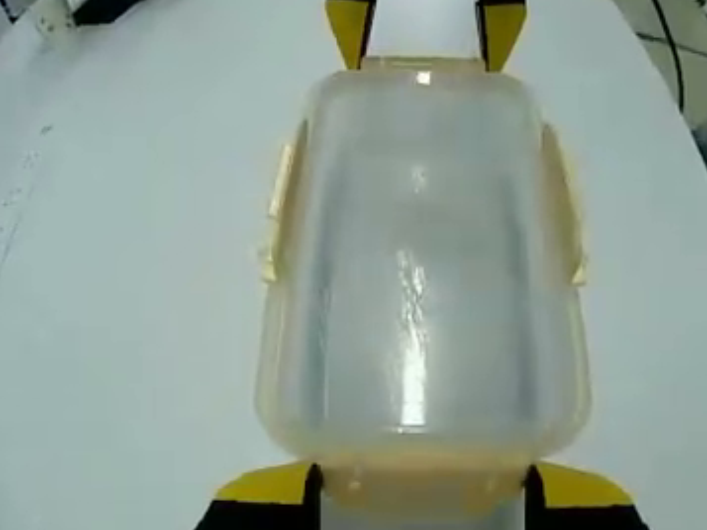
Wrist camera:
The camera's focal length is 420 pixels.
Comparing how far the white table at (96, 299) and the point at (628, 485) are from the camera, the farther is the white table at (96, 299).
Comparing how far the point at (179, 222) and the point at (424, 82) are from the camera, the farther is the point at (179, 222).
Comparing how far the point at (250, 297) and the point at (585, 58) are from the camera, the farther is the point at (585, 58).
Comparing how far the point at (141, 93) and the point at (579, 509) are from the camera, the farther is the point at (141, 93).
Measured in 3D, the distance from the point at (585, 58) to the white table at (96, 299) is 411mm.
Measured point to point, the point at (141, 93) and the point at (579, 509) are 412mm apart.
